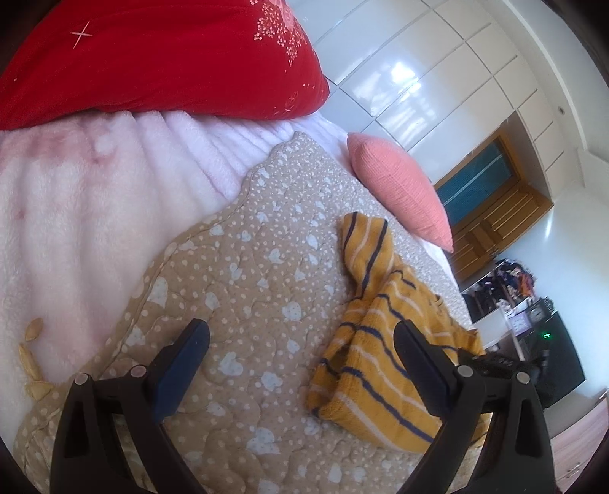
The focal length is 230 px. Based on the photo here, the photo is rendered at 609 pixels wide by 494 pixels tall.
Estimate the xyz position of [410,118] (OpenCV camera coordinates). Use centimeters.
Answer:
(96.4, -120.8, 165.0)

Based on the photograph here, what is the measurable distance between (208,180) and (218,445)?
0.195 m

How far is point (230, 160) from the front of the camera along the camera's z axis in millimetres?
235

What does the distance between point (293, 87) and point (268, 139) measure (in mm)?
98

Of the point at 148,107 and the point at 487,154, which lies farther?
the point at 487,154

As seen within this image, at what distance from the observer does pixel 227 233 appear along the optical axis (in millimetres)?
163

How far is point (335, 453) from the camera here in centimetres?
10.8

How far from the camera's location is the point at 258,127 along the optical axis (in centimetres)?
34.9

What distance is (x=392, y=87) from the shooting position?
1.512 metres

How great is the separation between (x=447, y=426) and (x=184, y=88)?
0.957ft

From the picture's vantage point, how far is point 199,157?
0.193 metres

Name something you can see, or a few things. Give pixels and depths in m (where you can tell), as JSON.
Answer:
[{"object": "salmon cushion", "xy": [400, 194], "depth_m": 0.546}, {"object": "small mustard-yellow sweater", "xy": [381, 342], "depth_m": 0.152}, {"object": "pink fleece blanket", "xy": [76, 209]}, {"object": "large red pillow", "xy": [152, 57]}, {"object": "wooden door", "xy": [502, 219]}, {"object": "beige dotted quilt", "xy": [247, 266], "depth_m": 0.160}]

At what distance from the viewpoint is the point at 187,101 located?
0.188 m

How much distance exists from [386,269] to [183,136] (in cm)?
24.9

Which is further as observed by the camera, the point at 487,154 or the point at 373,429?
the point at 487,154

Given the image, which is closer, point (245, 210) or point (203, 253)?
point (203, 253)

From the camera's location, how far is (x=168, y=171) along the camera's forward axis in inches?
6.23

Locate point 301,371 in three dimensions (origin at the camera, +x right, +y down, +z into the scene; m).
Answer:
(0.000, 0.075, 0.137)
